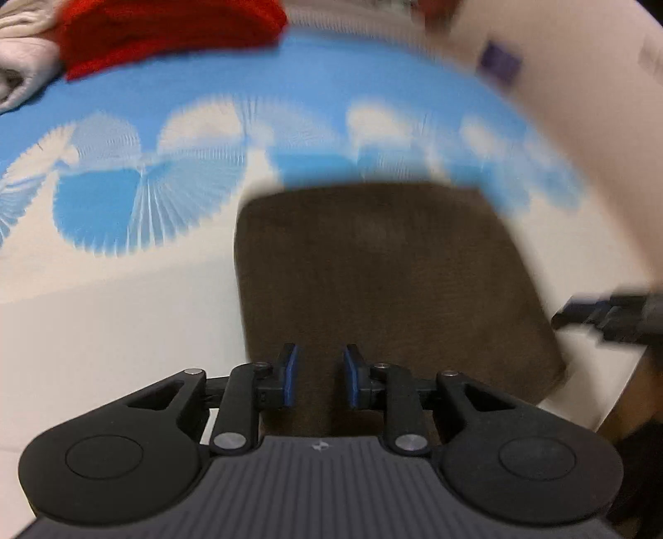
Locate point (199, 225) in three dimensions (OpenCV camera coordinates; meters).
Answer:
(-0.128, -0.050, 0.300)

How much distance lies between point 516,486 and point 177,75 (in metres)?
0.725

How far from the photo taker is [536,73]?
3.150 feet

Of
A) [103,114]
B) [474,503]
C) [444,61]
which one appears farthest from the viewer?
[444,61]

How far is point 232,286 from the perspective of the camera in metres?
0.269

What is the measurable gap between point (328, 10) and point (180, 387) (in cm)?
142.0

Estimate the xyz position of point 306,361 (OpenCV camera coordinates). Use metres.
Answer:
(-0.011, 0.053, 0.183)

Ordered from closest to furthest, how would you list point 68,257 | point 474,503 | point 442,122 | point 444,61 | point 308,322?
point 474,503, point 308,322, point 68,257, point 442,122, point 444,61

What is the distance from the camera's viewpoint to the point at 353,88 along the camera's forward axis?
0.596m

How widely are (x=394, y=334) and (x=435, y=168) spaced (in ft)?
1.207

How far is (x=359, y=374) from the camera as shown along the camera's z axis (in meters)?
0.109

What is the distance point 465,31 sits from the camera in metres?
1.079

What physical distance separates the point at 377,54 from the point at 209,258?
0.920 meters

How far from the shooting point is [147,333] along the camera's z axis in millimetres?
223

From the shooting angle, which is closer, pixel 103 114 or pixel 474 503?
pixel 474 503

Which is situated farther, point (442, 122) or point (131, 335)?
point (442, 122)

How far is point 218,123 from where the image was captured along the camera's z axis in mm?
416

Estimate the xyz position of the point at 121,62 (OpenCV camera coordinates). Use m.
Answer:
(-0.480, -0.499, 0.483)

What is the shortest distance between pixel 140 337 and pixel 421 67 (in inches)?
43.01

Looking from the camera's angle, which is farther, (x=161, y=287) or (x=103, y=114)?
(x=103, y=114)

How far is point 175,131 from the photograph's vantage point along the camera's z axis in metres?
0.386

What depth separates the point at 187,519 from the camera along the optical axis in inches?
1.41

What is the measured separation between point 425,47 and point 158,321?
4.982 ft
